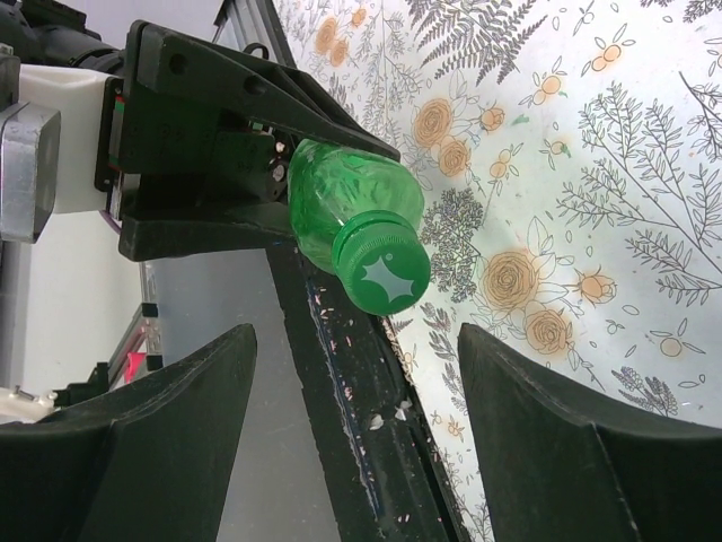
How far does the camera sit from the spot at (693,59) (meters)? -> 0.225 m
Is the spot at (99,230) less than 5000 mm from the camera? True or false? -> true
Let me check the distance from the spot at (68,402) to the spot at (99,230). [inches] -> 73.3 in
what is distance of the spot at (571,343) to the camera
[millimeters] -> 257 mm
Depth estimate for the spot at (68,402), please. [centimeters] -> 91.3 cm
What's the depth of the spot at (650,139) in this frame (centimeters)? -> 23.7 cm
